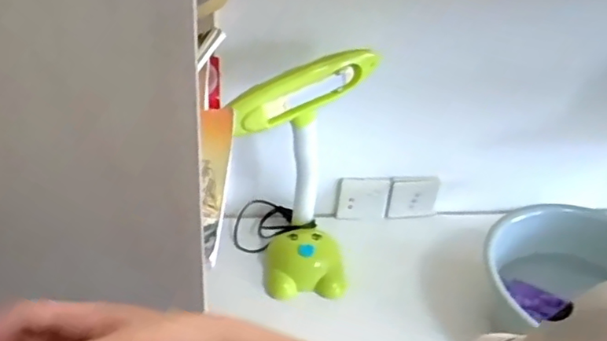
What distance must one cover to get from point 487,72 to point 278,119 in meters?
0.304

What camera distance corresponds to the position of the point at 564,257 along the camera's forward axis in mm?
932

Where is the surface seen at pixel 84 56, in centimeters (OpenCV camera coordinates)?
(-14.7, -7.7, 40.2)

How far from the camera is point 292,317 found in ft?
3.055

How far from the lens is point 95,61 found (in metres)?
0.405

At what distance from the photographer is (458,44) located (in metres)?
0.785

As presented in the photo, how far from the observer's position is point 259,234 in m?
1.023

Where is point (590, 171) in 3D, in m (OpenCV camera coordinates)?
(0.493, 0.002, 1.028)

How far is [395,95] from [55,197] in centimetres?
54.3

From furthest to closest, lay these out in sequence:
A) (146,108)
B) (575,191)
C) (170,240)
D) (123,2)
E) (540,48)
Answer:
(575,191), (540,48), (170,240), (146,108), (123,2)

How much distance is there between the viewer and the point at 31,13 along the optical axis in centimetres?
38.3

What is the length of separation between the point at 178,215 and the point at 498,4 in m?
0.459

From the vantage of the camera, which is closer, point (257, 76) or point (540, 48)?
point (540, 48)

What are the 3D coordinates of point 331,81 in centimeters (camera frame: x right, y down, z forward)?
(3.7, -11.9, 80.1)

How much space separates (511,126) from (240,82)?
43.2 cm

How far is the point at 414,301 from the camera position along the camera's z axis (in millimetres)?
928

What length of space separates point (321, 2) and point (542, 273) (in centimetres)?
54.9

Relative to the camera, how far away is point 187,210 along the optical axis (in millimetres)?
489

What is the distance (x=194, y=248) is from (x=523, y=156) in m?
0.681

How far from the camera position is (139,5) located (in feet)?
1.257

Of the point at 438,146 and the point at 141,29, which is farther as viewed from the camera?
the point at 438,146

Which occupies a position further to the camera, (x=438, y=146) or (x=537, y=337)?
(x=438, y=146)

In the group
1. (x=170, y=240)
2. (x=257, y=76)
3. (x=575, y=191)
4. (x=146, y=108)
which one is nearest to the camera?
(x=146, y=108)
